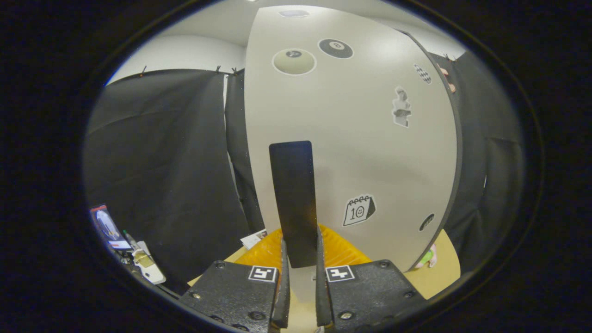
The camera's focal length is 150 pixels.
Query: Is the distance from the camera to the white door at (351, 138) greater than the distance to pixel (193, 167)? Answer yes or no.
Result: No
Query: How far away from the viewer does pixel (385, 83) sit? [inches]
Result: 6 in
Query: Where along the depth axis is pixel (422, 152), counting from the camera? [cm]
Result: 18 cm
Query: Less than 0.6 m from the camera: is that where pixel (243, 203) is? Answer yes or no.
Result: No
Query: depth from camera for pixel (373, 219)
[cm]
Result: 18 cm
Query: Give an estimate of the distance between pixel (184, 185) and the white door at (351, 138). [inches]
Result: 40 in
